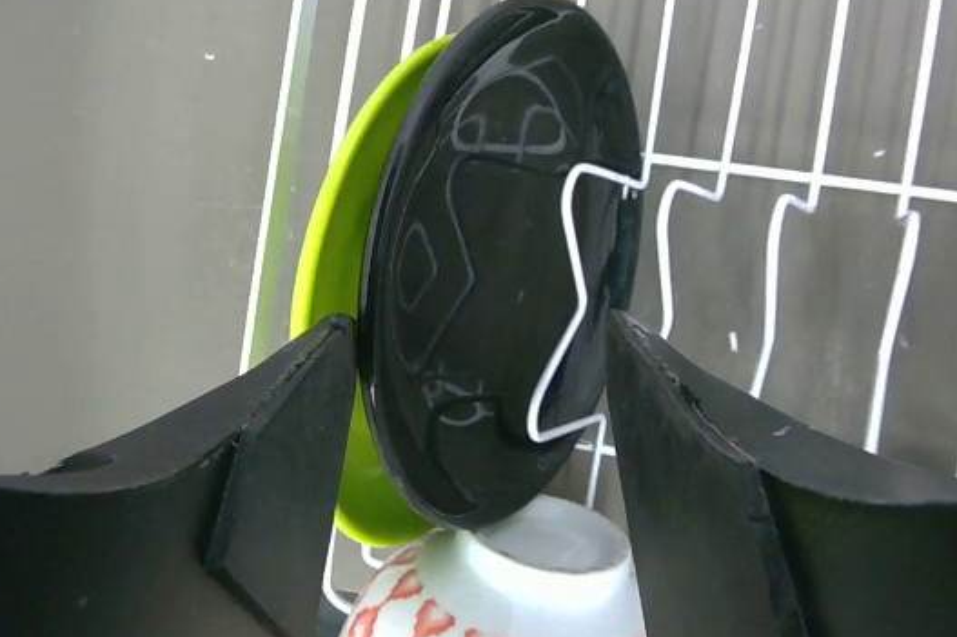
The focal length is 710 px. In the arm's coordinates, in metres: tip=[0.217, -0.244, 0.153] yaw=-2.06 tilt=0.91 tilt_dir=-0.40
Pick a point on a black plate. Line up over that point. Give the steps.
Black plate: at (467, 291)
Where the gripper would land: (495, 318)
Offset right in the image ~ -0.006 m
Offset up in the image ~ 0.007 m
Image right, in the arm's axes = (cos(yaw), sin(yaw)) = (cos(-2.06), sin(-2.06)) = (-0.470, -0.883)
Image up, in the arm's axes = (-sin(yaw), cos(yaw)) = (0.883, -0.470)
Move = offset right * image right + offset up * image up = -0.006 * (-0.470, -0.883) + 0.007 * (0.883, -0.470) = (0.009, 0.002) m
Goal = tip + move = (0.217, -0.244) + (0.009, 0.002) = (0.226, -0.242) m
Length of the move = sqrt(0.009**2 + 0.002**2) = 0.009 m
Lined up before moving (within 0.02 m)? 0.009 < 0.02, so yes
